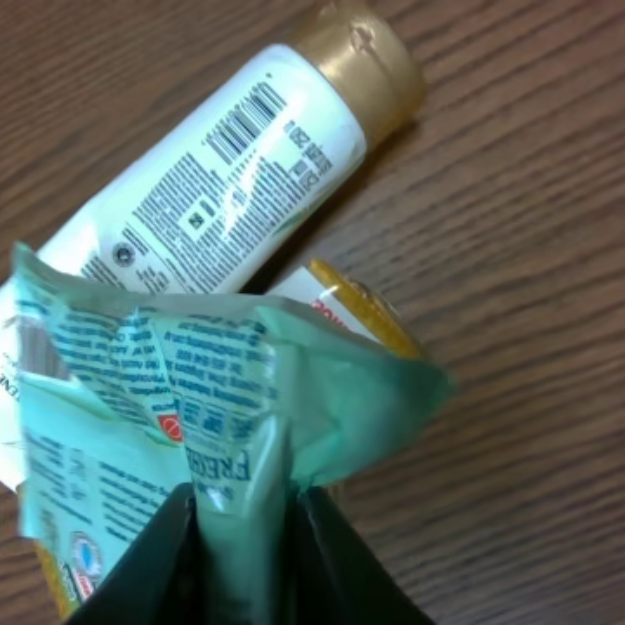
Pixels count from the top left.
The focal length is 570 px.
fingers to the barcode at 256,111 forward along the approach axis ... 11.0 cm
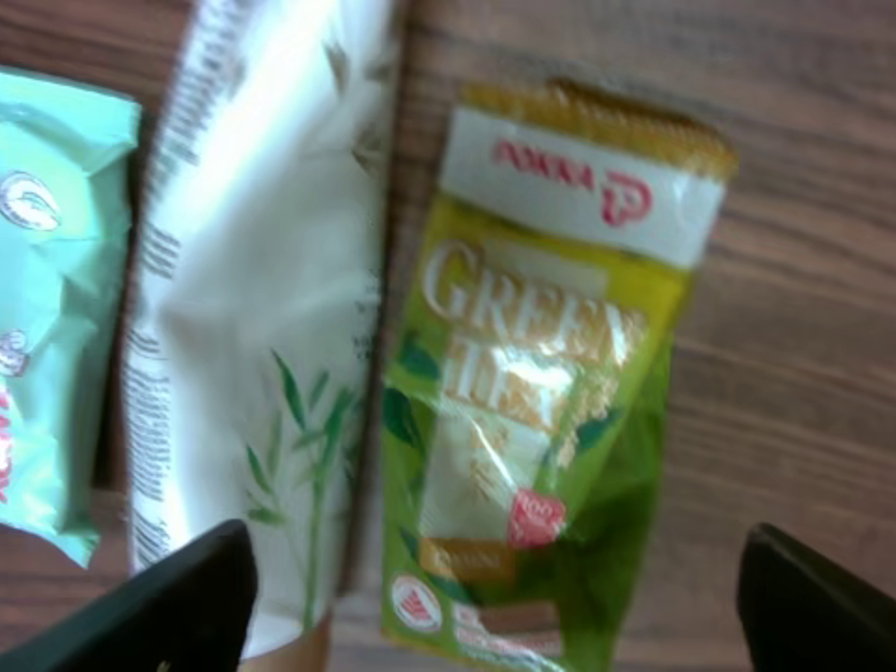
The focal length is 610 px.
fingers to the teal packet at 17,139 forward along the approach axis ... 7.2 cm
